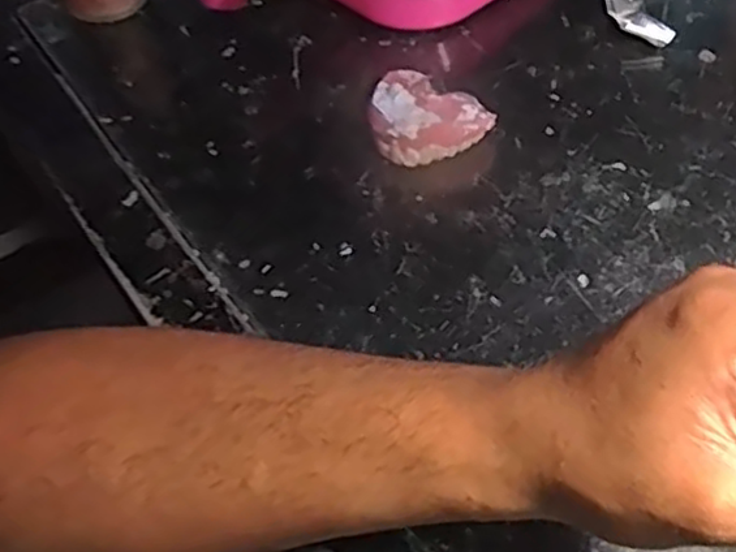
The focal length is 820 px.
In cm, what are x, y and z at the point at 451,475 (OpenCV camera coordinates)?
(2.7, 6.2, 26.2)

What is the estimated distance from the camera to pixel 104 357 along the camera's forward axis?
328 mm

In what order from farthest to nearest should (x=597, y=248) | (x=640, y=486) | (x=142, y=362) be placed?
(x=597, y=248)
(x=142, y=362)
(x=640, y=486)

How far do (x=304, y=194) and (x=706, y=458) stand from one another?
0.858ft

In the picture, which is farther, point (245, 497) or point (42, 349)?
point (42, 349)

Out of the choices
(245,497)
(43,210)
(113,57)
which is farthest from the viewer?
(43,210)

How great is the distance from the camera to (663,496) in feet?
0.710

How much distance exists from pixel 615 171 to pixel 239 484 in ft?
0.783

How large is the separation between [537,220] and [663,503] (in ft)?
0.672

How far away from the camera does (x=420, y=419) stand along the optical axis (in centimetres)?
26.6

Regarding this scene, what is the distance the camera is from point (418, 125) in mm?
417

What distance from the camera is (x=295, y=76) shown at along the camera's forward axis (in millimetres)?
487

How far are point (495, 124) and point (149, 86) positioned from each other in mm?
204

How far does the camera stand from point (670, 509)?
0.709 ft

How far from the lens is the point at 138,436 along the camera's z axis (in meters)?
0.303

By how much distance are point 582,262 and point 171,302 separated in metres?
0.188

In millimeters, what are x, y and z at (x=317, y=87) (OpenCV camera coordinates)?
(-26, -106, 476)

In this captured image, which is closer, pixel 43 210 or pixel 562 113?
pixel 562 113

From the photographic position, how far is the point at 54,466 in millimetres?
309

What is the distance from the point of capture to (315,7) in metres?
0.512

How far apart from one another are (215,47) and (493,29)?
164 mm

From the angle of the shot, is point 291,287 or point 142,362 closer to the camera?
point 142,362

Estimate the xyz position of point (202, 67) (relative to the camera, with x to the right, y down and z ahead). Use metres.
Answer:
(-0.091, -0.122, 0.510)
